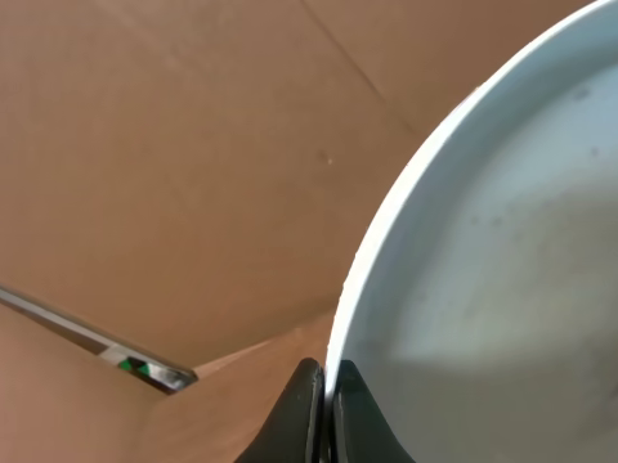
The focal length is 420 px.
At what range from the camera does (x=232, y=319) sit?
80.9 centimetres

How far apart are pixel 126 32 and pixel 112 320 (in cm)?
61.2

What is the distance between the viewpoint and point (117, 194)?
0.600m

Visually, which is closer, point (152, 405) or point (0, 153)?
point (0, 153)

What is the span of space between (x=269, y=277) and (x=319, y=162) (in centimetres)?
24.9

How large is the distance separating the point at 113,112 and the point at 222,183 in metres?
0.152

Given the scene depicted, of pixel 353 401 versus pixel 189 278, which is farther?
pixel 189 278

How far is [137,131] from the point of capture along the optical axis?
0.520 m

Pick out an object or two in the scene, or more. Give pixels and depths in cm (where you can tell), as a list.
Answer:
- cardboard wall (144, 167): 56.0 cm
- pale blue plate (556, 245)

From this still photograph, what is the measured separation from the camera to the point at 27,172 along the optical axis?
0.589m

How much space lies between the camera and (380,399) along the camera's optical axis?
0.104 metres

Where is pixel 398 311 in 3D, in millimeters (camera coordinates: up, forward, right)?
(-19, 96, 21)

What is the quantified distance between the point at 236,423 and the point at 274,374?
0.337 feet

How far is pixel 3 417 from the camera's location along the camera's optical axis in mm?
803

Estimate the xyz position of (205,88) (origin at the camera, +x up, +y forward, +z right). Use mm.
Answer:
(161, 472, -116)

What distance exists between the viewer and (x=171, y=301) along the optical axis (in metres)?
0.788

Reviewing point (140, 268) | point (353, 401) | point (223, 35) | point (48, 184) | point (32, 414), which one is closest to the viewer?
point (353, 401)

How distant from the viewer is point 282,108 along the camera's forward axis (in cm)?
48.3
